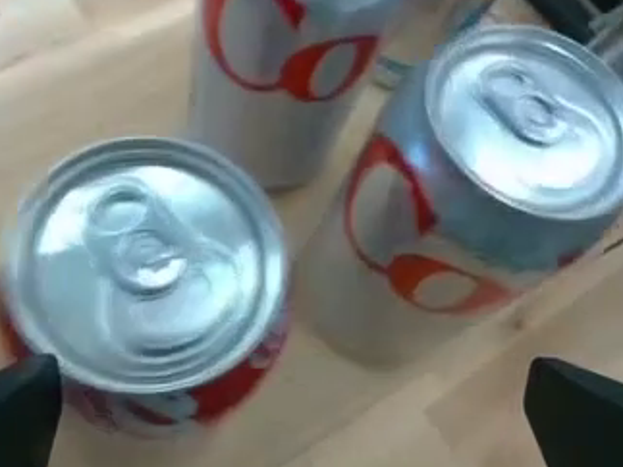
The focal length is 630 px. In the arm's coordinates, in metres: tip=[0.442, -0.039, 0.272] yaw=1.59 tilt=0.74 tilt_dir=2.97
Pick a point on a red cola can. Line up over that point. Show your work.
Red cola can: at (141, 288)
Where the gripper would land: (208, 456)
Offset right in the picture: about -0.028 m
Offset up in the picture: about 0.021 m
Picture right, in the arm's axes = (cos(yaw), sin(yaw)) = (cos(1.59), sin(1.59)) = (-0.019, 1.000)
Picture up, in the arm's axes = (-sin(yaw), cos(yaw)) = (-1.000, -0.019)
Move = offset right * picture right + offset up * picture up = -0.028 * (-0.019, 1.000) + 0.021 * (-1.000, -0.019) = (-0.020, -0.028) m
New position = tip + move = (0.442, -0.039) + (-0.020, -0.028) = (0.422, -0.067) m
Length of the move = sqrt((-0.020)^2 + (-0.028)^2) = 0.034 m
Already lined up (within 0.02 m)? 0.034 >= 0.02, so no
